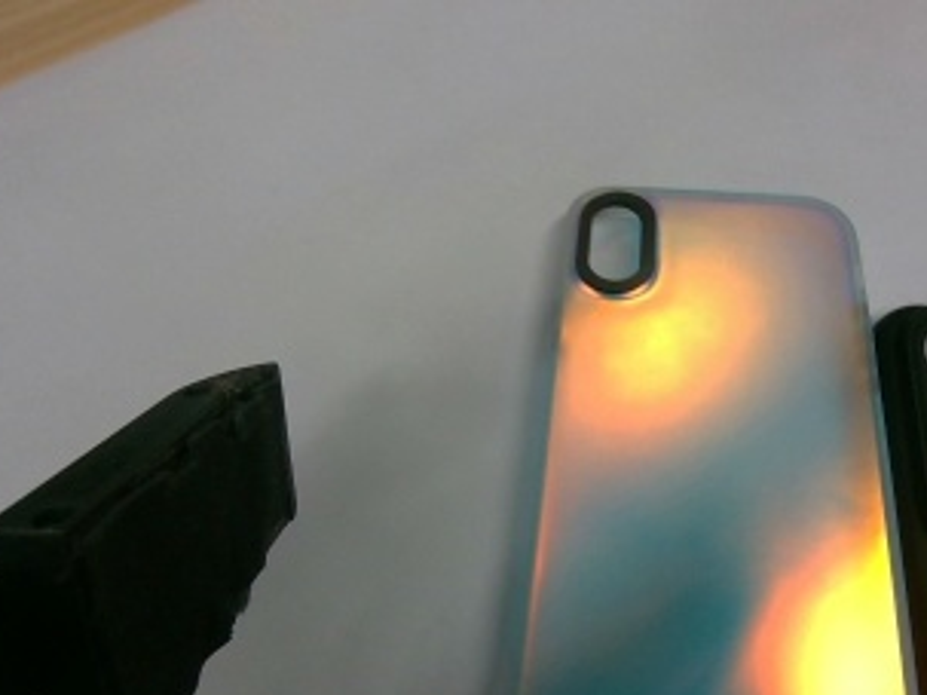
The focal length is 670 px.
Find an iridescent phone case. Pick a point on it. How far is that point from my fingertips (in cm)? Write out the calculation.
Where the fingertips would meet: at (610, 412), depth ≈ 11.4 cm
Iridescent phone case: at (717, 601), depth ≈ 13.1 cm
Forward = object depth − fingertip depth = 13.1 − 11.4 = 1.7 cm
Right of the fingertips ≈ 2.3 cm
Down from the fingertips ≈ 3.9 cm
Distance = √(forward² + right² + down²) = √(1.7² + 2.3² + 3.9²) = 4.8 cm
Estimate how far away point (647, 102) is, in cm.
20.5
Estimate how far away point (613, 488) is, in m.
0.144
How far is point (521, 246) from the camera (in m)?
0.180
